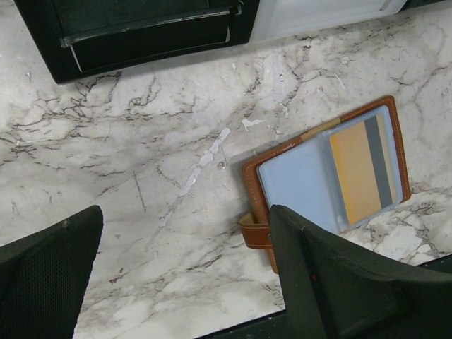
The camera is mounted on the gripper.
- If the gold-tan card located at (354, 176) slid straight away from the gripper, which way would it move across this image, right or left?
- Right.
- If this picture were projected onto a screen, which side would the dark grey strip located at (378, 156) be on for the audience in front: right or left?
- Right.
